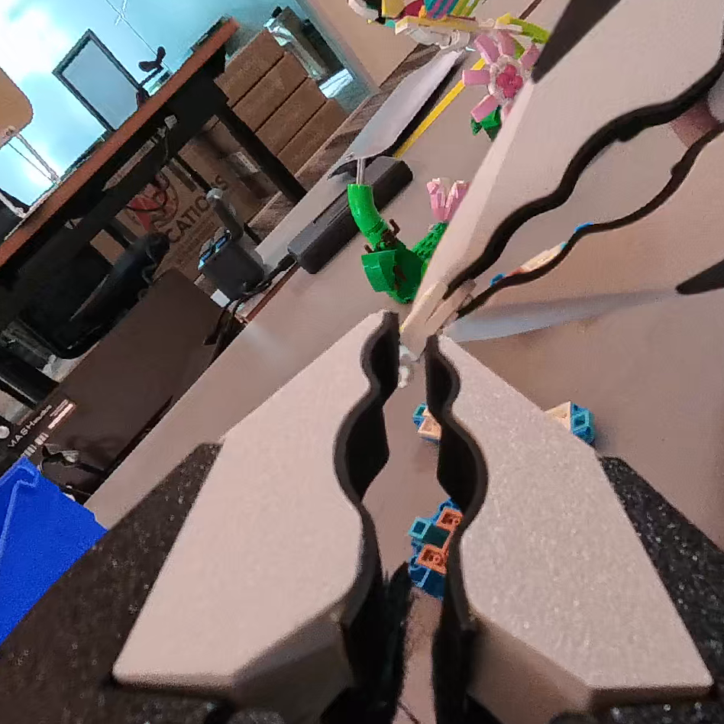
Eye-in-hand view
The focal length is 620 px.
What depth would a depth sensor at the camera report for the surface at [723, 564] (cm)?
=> 7.3 centimetres
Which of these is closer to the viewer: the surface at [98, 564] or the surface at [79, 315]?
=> The surface at [98, 564]
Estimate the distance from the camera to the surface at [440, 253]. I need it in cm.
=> 16.6 centimetres
